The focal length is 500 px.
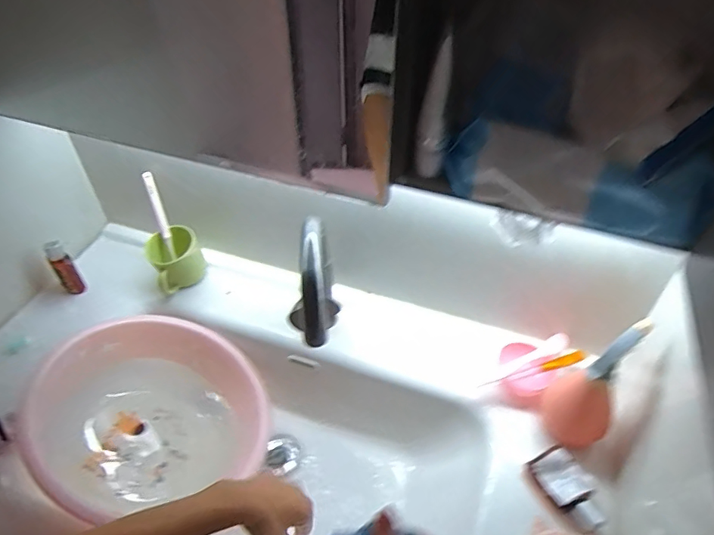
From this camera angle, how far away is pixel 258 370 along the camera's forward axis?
80.7cm

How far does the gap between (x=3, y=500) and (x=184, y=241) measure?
17.05 inches

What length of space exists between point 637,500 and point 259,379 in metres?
0.541

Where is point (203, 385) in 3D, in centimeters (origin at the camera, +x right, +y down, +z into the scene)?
(-24.8, 19.0, 80.2)

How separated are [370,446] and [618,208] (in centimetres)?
48.6

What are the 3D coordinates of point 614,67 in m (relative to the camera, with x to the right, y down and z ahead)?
(0.219, -0.170, 0.423)

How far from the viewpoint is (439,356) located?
0.737 meters

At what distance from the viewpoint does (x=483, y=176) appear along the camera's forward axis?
46.5 centimetres

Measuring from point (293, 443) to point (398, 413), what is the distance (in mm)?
178

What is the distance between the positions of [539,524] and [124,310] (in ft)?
2.295

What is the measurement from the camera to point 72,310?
0.859 m

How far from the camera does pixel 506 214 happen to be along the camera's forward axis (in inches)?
20.20

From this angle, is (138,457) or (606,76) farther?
(138,457)

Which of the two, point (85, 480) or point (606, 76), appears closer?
point (606, 76)

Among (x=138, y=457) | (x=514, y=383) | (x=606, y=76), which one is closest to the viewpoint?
(x=606, y=76)

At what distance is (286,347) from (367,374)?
13.8 cm

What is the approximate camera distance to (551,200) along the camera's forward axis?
45.4 cm

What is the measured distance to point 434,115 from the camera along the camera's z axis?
457 millimetres

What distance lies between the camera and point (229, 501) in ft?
1.556

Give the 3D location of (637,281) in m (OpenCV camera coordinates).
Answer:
(0.333, 0.017, 0.590)

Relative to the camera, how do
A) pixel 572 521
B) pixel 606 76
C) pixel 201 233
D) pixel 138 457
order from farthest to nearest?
pixel 201 233 > pixel 138 457 > pixel 572 521 > pixel 606 76

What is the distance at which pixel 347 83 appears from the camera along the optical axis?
174.8 cm

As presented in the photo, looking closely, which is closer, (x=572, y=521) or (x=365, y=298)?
(x=572, y=521)
